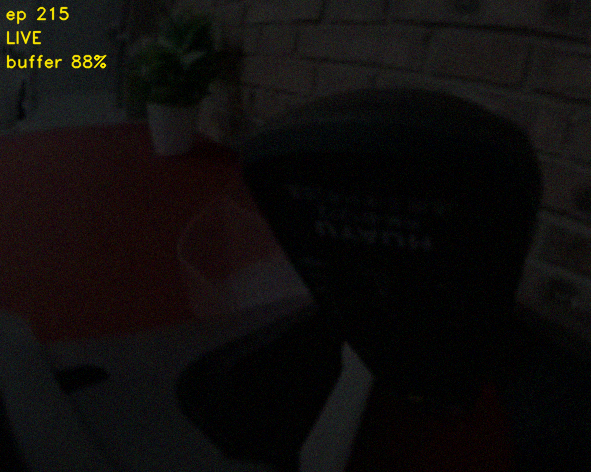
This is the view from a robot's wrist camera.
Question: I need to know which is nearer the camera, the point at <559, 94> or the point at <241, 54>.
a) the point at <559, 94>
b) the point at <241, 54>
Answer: a)

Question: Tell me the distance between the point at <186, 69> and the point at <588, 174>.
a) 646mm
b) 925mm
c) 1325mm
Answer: a)

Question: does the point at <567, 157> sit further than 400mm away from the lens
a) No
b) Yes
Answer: a)

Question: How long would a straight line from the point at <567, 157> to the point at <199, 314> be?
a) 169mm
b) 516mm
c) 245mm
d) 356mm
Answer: d)

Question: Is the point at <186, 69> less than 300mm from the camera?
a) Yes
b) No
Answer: b)

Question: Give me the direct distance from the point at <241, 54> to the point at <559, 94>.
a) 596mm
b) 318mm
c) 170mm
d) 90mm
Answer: a)

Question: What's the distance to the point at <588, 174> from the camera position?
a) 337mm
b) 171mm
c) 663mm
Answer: b)

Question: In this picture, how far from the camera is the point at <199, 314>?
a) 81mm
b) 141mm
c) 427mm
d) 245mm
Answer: d)

